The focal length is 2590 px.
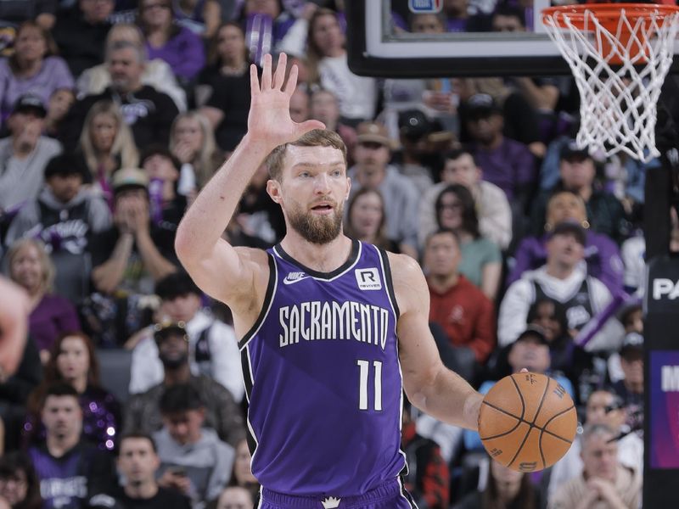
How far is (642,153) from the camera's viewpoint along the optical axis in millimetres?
10781

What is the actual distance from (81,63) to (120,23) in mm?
640

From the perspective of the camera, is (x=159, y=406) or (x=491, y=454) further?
(x=159, y=406)

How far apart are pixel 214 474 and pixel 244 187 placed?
26.5 feet

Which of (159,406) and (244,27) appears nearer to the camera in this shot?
(159,406)

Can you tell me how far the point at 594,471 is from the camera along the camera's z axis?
15930 millimetres

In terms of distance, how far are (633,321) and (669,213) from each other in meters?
5.30

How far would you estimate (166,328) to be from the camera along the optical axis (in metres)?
17.5

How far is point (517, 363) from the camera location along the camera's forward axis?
56.0 feet

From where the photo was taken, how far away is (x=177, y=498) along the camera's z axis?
52.5 ft

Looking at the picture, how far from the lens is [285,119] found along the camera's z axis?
8.87 meters

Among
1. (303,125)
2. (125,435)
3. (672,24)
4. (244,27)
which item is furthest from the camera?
(244,27)

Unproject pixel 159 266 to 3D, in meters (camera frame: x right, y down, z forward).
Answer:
(-1.34, 0.09, 19.31)

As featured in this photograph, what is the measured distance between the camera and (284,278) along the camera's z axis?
9.77 meters

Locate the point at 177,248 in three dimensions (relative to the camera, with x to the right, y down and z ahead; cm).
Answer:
(-56, -2, 903)

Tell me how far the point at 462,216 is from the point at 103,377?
3.00 metres

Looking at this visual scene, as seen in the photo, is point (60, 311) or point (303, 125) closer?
point (303, 125)

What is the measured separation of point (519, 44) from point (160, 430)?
240 inches

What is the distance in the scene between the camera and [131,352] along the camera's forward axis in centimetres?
1845

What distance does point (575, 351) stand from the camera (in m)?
17.8

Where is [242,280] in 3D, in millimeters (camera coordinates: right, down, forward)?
(-357, 95, 9508)

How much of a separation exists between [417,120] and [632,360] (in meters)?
5.05

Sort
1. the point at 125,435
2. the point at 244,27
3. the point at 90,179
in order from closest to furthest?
1. the point at 125,435
2. the point at 90,179
3. the point at 244,27
